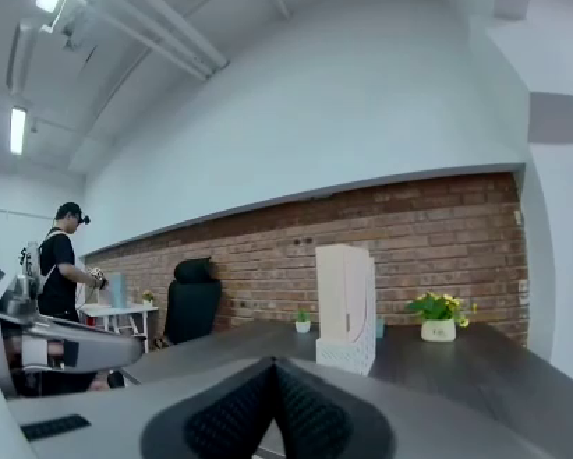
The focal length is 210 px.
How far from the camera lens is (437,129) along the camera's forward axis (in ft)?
2.646

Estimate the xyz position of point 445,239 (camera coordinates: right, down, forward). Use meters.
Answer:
(0.724, 0.029, 0.834)

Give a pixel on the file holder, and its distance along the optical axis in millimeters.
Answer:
(349, 355), 366 millimeters

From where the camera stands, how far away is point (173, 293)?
4.366 ft

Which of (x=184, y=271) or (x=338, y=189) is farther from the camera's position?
(x=184, y=271)

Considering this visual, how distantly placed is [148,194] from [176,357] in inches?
66.88

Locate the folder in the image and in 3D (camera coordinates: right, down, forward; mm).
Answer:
(346,289), at (120, 118, 398)

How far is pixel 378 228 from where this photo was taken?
981 millimetres

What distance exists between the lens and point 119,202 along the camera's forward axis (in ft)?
6.975

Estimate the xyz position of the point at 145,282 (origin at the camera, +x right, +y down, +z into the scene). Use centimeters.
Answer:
(-142.7, 51.2, 182.6)

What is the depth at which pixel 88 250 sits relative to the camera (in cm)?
258.8

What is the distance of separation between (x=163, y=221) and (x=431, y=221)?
181.3 centimetres

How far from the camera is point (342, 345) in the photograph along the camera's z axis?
375mm

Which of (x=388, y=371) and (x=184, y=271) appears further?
(x=184, y=271)

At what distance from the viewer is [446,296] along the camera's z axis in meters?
0.644

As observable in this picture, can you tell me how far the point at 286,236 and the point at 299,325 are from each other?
0.504 metres

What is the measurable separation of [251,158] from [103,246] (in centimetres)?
246.7

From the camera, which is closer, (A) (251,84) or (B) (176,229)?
(A) (251,84)

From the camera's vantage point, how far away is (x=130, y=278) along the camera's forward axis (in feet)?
6.570
